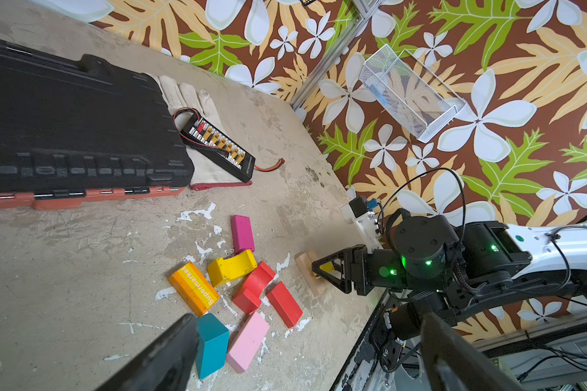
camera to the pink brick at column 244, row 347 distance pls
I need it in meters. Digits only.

0.276

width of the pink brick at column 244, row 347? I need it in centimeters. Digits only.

3.2

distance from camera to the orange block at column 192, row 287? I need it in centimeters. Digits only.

27.3

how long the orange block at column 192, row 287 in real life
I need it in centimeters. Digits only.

5.8

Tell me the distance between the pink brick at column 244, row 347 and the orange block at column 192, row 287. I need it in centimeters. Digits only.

9.4

